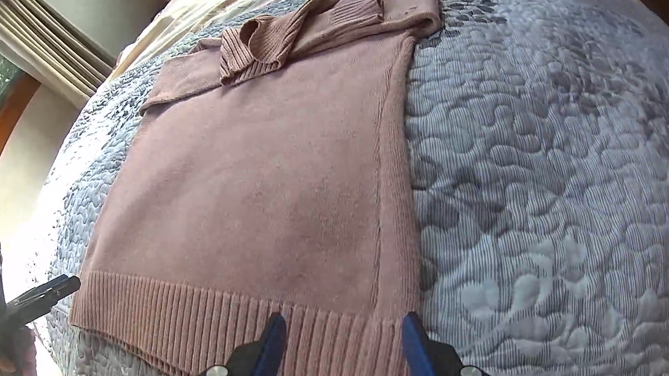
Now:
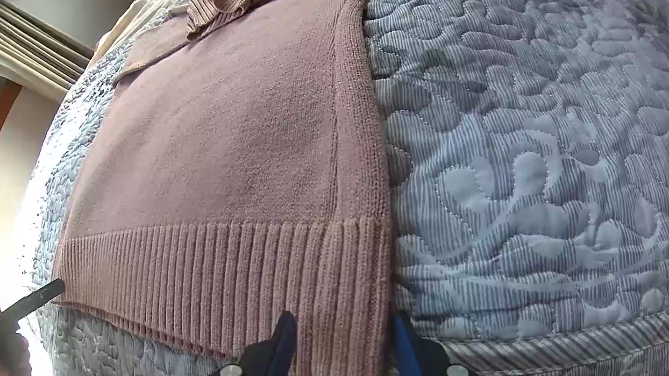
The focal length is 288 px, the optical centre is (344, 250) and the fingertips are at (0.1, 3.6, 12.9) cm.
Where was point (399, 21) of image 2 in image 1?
[437, 126]
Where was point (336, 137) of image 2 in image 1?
[379, 247]
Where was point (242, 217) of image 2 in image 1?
[293, 301]
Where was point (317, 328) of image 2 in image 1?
out of view
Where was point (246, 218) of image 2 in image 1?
[297, 302]
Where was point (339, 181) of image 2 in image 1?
[380, 287]
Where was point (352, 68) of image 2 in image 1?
[396, 182]
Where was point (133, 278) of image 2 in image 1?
[177, 329]
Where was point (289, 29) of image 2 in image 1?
[332, 110]
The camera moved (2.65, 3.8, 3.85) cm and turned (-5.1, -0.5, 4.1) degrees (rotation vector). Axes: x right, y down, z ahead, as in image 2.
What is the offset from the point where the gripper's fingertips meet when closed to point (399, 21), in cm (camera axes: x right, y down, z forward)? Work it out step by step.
In image 1: (437, 126)
Lens distortion: too large to triangulate
Estimated depth: about 14.2 cm
Right of the camera: about 3.6 cm
Down from the camera: about -15.1 cm
From the fingertips = (right, down, depth) - fingertips = (3.6, -15.1, 14.2) - (0.1, 3.6, 12.9) = (3.5, -18.7, 1.3) cm
Between the fingers? no
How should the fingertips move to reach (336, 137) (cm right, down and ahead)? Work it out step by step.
In image 1: (379, 247)
Lens distortion: small
Corrected for the turn = (379, 247) rotated by (5.1, 0.5, -4.1) degrees = (381, 219)
Disparity in y = 219 - 137 = 82 px
Pixels from centre = 219 - 250 = -31 px
Depth = (focal length * move down - pixels from centre * move ahead) / disparity = (288 * 3.8 - (-31) * 3.85) / 82 = (1094.4 - (-119.35)) / 82 = 1213.75 / 82 = 14.8 cm
Right of the camera: about -0.4 cm
Down from the camera: about -6.1 cm
From the fingertips = (right, down, depth) - fingertips = (-0.4, -6.1, 14.8) - (0.1, 3.6, 12.9) = (-0.5, -9.7, 1.9) cm
Between the fingers? no
